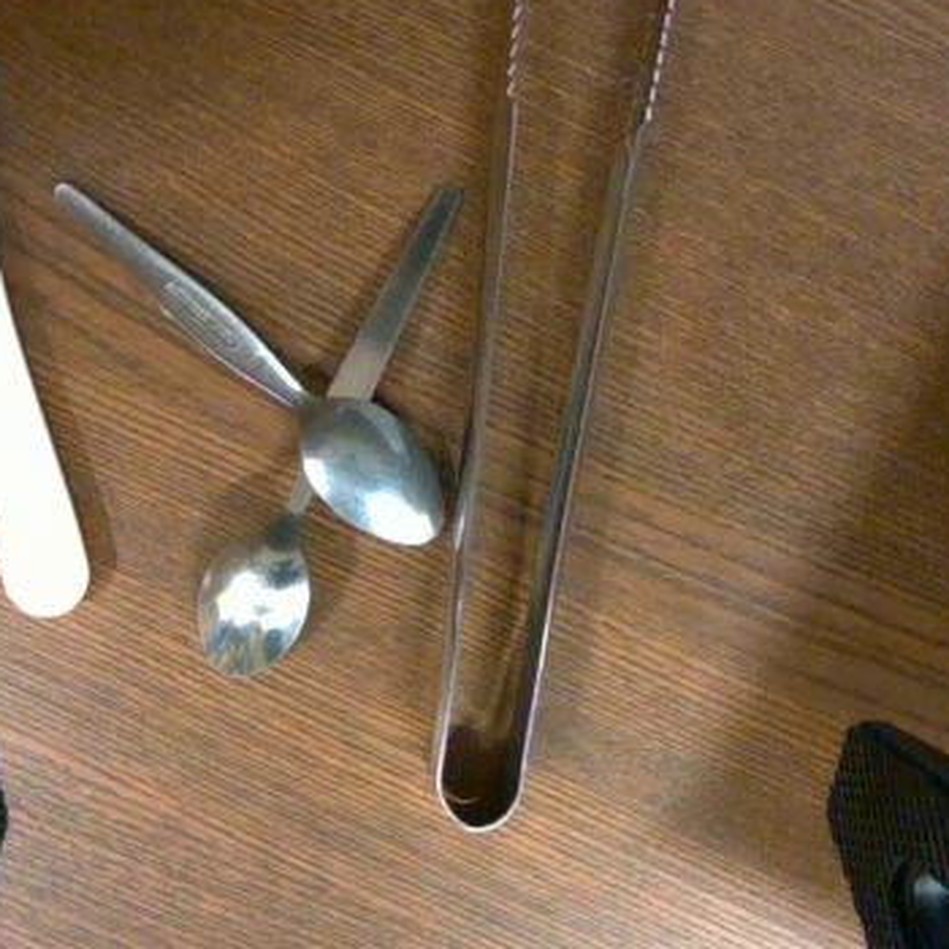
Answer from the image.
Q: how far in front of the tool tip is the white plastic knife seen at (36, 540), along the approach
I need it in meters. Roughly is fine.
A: It's 0.12 meters.
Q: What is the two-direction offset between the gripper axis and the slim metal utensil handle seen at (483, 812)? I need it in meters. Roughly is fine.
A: Go 0.02 meters to the right and 0.11 meters down.
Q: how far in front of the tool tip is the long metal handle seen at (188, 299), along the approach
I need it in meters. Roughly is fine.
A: It's 0.15 meters.
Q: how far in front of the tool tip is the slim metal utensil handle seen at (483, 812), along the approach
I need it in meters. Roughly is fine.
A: It's 0.10 meters.
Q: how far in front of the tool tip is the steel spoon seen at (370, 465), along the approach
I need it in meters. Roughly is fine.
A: It's 0.13 meters.
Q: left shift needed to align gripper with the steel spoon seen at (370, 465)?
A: Yes
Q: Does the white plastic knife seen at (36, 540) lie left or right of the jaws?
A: Left.
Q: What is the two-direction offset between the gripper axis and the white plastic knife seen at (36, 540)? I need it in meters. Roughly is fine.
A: To line the gripper up with the white plastic knife seen at (36, 540) in its own frame, it should move 0.10 meters to the left and 0.04 meters down.
